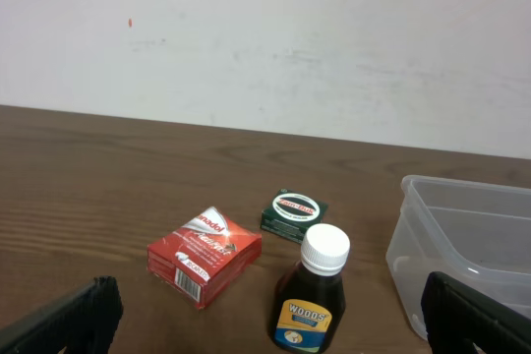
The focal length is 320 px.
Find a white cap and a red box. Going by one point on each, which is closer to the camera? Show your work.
White cap: pixel (325, 241), depth ≈ 20.6 cm
Red box: pixel (201, 256), depth ≈ 28.2 cm
Comparison: 20.6 < 28.2
Answer: white cap
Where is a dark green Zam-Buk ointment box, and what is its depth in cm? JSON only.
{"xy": [295, 211], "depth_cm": 37.1}
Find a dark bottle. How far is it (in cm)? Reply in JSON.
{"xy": [308, 306], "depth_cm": 22.1}
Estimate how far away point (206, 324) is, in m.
0.27
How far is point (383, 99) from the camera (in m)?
0.59
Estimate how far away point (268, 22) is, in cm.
51.9
